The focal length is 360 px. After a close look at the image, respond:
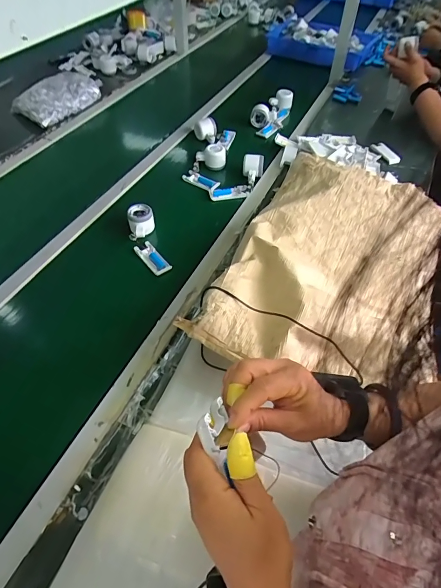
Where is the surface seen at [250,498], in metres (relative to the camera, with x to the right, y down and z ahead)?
(0.022, 0.152, 0.267)

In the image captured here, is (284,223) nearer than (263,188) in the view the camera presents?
Yes

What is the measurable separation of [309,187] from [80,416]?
0.749 metres

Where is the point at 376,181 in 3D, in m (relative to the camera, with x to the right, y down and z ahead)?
(0.407, -0.291, 0.943)

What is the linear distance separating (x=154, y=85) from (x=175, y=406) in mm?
1467

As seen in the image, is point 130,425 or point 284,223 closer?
point 130,425

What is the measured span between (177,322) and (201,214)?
0.430m

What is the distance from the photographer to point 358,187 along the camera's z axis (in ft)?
2.777

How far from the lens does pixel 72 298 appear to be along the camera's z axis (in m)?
0.787

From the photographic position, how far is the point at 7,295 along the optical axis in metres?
0.763

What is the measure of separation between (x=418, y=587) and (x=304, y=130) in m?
1.398

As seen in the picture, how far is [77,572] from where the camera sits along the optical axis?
1.526 feet

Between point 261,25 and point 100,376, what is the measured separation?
5.993ft

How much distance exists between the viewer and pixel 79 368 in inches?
31.64

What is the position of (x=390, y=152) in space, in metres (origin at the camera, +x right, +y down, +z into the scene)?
(0.521, -0.434, 1.110)

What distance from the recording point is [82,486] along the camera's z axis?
1.745 ft

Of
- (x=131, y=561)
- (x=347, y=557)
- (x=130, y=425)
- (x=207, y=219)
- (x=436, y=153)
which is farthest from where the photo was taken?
(x=436, y=153)

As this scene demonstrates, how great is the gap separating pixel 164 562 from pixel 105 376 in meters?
0.419

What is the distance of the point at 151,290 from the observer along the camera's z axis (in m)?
0.783

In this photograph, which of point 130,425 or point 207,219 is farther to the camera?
point 207,219

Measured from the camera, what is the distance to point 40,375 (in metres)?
0.790

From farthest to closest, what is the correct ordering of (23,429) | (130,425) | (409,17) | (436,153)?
(409,17)
(436,153)
(23,429)
(130,425)

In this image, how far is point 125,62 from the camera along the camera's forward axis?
1457 mm
